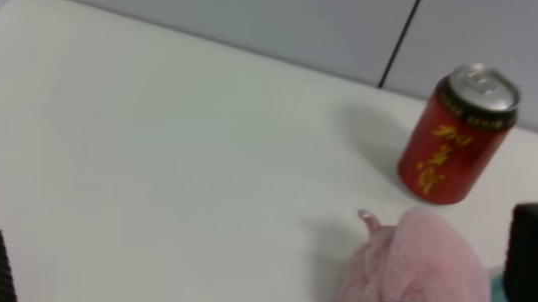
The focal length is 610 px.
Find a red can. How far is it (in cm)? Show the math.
Location: (457, 134)
Endpoints: (414, 194), (498, 71)
Span in the image = sqrt((498 - 414)^2 + (194 - 71)^2) = 149 px
Actual span ≈ 12.2 cm
Depth = focal length * actual span / span in the image = 610 * 12.2 / 149 = 49.9 cm
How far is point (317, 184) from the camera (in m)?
0.515
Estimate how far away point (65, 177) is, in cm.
47.4
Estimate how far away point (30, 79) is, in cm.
54.9
